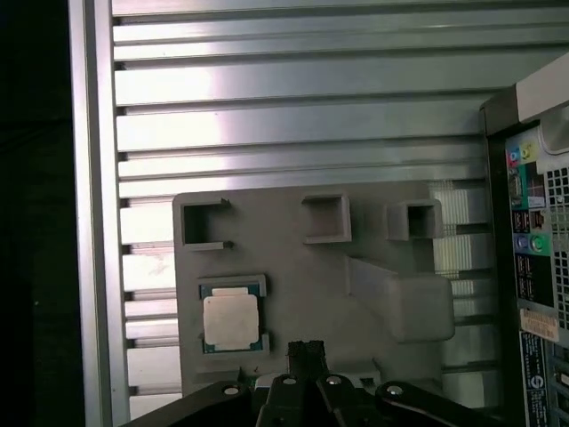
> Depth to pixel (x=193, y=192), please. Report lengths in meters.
0.292 m
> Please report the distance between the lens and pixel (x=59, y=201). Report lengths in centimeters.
112.5 cm
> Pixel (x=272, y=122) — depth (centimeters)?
30.4 cm
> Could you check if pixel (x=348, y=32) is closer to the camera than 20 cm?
no
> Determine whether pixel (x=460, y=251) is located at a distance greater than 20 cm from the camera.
yes
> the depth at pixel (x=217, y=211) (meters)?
0.296 m
